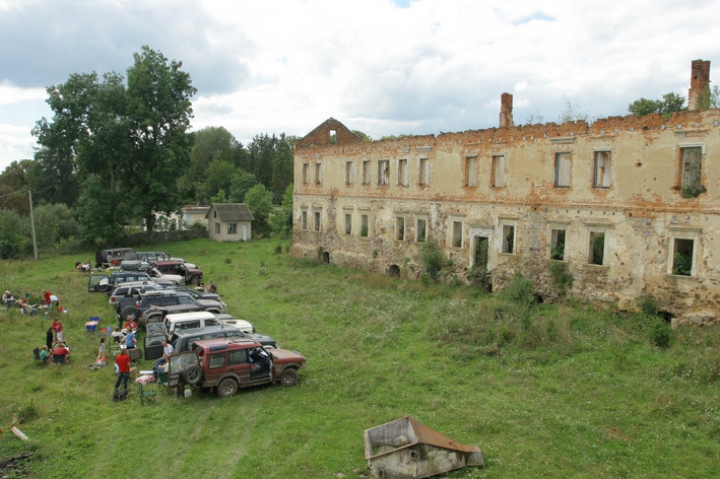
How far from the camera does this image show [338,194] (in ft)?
130

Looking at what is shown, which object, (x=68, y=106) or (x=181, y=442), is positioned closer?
(x=181, y=442)

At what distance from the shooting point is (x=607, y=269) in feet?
77.3

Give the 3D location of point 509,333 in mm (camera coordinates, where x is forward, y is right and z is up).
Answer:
(20571, 5376, -3384)

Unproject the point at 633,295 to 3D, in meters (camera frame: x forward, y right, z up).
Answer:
(22.75, 10.87, -2.25)

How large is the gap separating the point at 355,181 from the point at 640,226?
64.3 ft

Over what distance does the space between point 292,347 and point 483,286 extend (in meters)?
11.6

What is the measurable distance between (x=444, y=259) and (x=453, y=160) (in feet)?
17.3

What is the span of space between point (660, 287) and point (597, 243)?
133 inches

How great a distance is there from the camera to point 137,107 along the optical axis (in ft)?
160

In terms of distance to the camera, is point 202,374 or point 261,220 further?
point 261,220

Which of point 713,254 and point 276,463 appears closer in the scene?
point 276,463

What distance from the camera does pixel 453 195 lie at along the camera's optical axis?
30468 millimetres

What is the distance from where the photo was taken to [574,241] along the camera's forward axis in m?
24.7

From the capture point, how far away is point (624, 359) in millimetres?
17542

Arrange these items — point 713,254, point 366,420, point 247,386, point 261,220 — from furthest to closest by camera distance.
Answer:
1. point 261,220
2. point 713,254
3. point 247,386
4. point 366,420

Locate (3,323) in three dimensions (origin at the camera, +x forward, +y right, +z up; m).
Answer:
(24.56, -15.28, -3.59)

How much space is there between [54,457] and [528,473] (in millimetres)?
10262

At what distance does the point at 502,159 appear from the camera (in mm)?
27957

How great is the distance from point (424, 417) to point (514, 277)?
1357 centimetres

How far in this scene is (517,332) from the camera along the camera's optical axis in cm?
2043

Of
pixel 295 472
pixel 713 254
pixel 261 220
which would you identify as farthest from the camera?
pixel 261 220

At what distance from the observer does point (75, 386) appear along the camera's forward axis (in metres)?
17.3
